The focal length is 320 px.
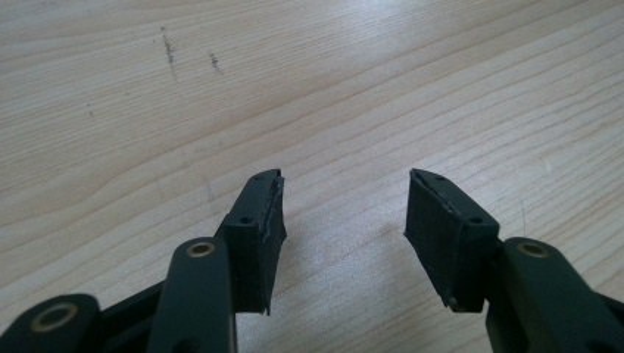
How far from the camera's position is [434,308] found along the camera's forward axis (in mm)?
110

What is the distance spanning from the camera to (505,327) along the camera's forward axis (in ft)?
0.210

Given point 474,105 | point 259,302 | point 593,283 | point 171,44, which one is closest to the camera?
point 259,302

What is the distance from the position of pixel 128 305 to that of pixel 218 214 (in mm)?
66

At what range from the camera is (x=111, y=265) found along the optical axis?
0.396ft

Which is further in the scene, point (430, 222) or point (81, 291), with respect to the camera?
point (81, 291)

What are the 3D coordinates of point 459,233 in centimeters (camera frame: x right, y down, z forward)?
(3.2, 1.2, 7.0)

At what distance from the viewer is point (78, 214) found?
0.130 metres

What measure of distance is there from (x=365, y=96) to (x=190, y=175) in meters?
0.086

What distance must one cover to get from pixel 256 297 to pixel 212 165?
0.253 feet

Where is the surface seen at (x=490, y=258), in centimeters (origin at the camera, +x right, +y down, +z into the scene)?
(4.0, 1.8, 7.1)

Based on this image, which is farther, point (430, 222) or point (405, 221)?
point (405, 221)

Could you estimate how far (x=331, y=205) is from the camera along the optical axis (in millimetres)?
127

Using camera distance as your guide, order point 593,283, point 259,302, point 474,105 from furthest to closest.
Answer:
point 474,105, point 593,283, point 259,302

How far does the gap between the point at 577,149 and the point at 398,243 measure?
3.48 inches

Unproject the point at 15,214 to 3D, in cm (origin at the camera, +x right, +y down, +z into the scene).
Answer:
(-12.3, 1.5, 13.1)

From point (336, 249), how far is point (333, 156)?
40mm

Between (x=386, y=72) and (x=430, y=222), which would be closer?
(x=430, y=222)

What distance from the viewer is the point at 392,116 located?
144 mm

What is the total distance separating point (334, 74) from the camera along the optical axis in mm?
156

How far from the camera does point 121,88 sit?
0.519 feet

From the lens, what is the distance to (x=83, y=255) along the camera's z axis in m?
0.123

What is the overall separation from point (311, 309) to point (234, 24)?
15.1 centimetres
